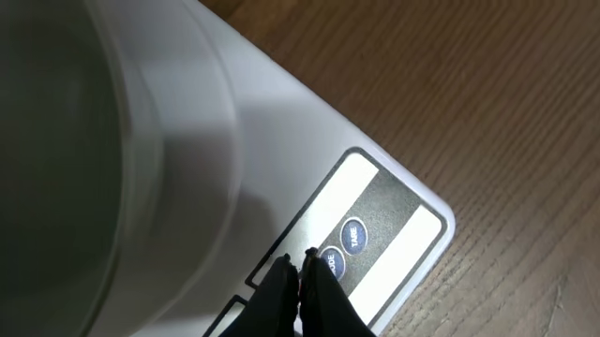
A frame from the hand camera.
| the small round blue button near <352, 235> z-depth | 12.1 centimeters |
| the small round blue button near <352, 235> width, estimated | 1.1 centimeters |
